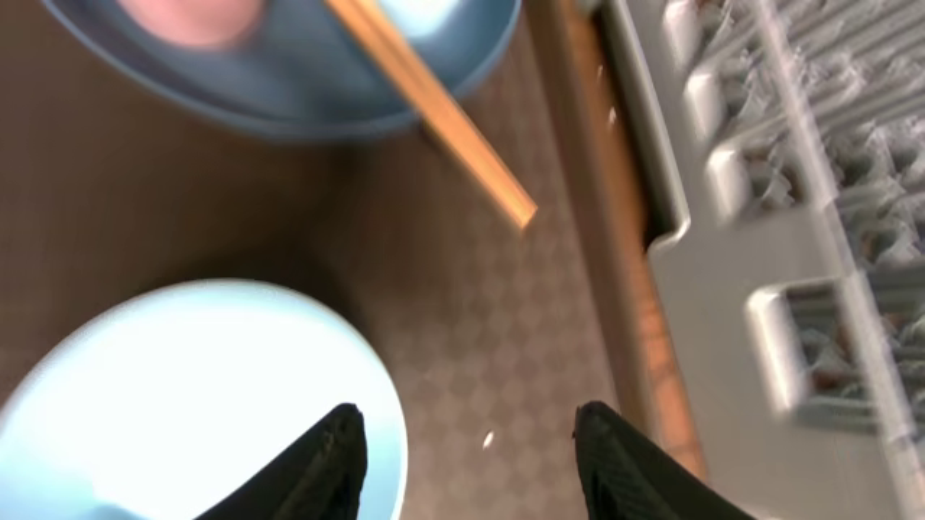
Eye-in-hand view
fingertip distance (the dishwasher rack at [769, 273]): 182 millimetres.
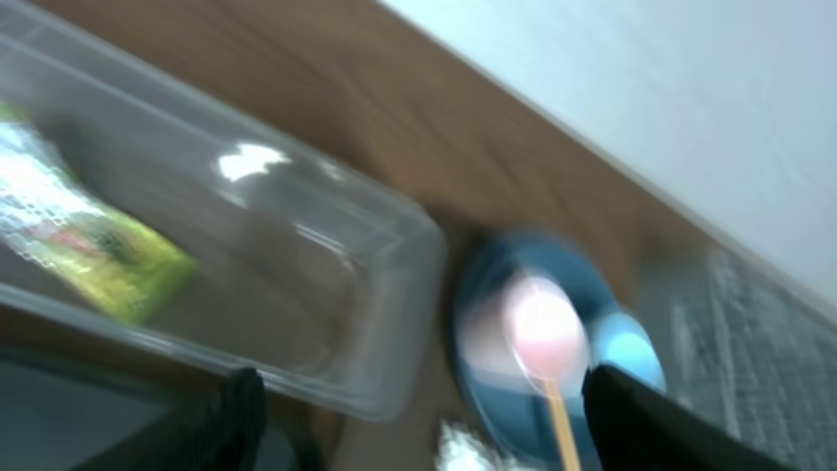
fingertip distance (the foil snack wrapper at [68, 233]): 264 millimetres.
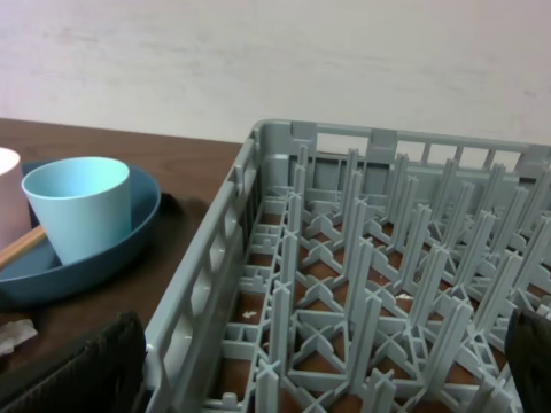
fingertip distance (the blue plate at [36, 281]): 261 millimetres.
